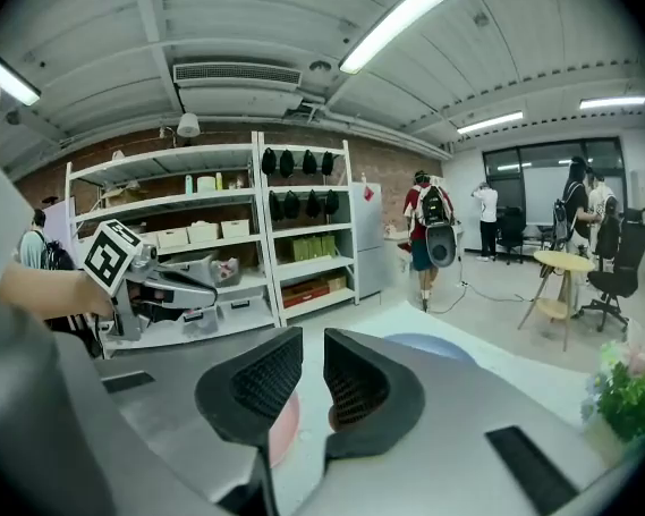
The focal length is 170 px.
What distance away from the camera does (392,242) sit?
2.52m

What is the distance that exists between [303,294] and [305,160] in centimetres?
144.2

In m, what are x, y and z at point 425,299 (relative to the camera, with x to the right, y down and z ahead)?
(1.192, 0.497, 1.831)

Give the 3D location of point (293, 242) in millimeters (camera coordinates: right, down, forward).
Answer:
(-334, -179, 1920)

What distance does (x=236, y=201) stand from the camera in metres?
1.83

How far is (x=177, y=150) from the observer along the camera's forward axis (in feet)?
3.29

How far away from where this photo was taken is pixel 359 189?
1.97 meters

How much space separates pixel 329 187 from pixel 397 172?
2213mm

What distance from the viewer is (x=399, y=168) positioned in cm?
311.6

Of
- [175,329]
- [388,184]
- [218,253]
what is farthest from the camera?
[388,184]

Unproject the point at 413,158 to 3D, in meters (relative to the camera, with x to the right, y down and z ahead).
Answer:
(2.086, -2.217, 3.299)

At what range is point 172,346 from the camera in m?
1.23

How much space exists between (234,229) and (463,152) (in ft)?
17.67

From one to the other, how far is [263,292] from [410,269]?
8.175 feet

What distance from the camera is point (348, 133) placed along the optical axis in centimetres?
238.2

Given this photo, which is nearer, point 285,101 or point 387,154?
point 285,101

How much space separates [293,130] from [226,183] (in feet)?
4.02

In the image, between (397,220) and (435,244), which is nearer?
(435,244)

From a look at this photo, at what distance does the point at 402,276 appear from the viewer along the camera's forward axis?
105.34 inches

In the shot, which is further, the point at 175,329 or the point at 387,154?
the point at 387,154

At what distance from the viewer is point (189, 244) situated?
1.23 m

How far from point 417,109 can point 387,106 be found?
0.59 m

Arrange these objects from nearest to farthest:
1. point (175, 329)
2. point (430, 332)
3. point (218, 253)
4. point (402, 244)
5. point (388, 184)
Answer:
point (430, 332), point (175, 329), point (218, 253), point (402, 244), point (388, 184)
